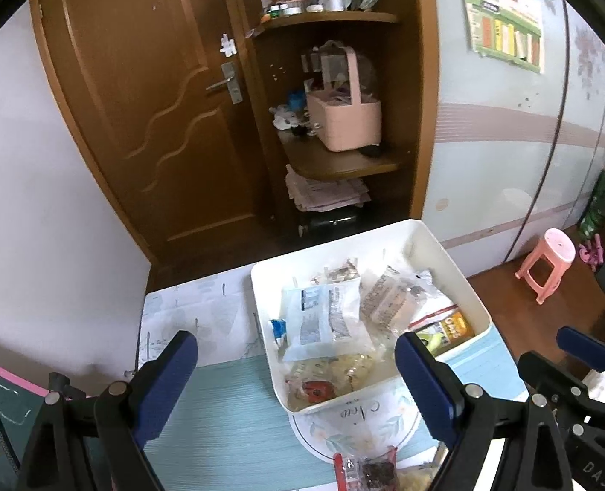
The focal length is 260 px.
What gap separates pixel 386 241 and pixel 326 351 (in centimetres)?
23.0

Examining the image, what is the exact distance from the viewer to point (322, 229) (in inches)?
39.89

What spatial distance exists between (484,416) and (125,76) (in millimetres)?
1284

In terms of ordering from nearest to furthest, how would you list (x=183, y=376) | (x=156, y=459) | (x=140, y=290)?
1. (x=183, y=376)
2. (x=156, y=459)
3. (x=140, y=290)

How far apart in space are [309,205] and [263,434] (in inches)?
30.37

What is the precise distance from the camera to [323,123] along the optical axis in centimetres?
69.9

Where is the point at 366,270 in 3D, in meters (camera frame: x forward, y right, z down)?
(0.483, 0.120, 0.046)

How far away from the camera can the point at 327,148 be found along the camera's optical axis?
776 millimetres

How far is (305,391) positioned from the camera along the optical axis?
0.979 feet

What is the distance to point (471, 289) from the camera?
0.327 metres

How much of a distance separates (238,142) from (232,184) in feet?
0.746

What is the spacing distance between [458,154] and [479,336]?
555mm

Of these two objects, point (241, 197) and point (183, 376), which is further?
point (241, 197)

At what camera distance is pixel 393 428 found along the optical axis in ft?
0.940

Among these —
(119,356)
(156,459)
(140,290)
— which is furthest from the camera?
(140,290)

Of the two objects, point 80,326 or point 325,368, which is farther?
point 80,326

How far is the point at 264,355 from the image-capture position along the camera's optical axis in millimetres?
397

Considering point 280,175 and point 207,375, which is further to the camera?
point 280,175

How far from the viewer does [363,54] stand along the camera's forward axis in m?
0.547

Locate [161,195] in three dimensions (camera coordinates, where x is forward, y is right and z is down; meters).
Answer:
(1.181, -0.710, -0.264)

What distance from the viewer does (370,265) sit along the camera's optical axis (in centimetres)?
48.6

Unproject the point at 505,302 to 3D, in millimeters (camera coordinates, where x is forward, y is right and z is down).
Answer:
(1026, 1044, 270)

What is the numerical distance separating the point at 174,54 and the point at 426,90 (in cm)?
92.3
